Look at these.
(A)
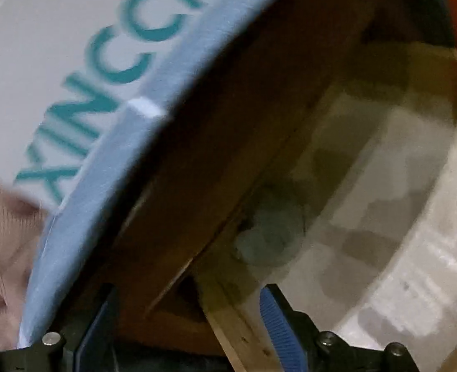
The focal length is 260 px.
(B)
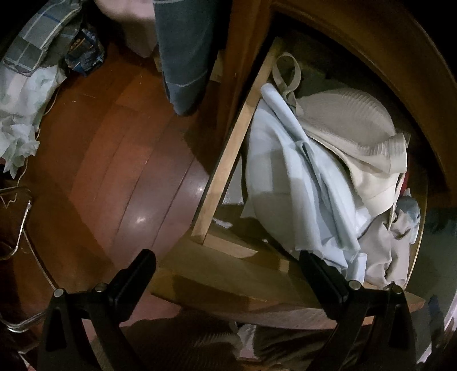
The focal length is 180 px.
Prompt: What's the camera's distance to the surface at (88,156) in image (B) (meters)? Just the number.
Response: 0.408

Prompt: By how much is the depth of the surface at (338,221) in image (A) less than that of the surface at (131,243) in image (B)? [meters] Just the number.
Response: 0.163

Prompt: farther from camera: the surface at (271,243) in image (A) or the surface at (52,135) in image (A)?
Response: surface at (271,243) in image (A)

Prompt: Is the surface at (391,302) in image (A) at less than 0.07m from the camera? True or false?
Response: false

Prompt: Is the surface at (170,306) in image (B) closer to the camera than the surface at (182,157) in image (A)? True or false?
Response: false

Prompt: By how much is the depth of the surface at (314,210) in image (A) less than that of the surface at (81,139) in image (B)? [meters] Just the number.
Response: 0.136

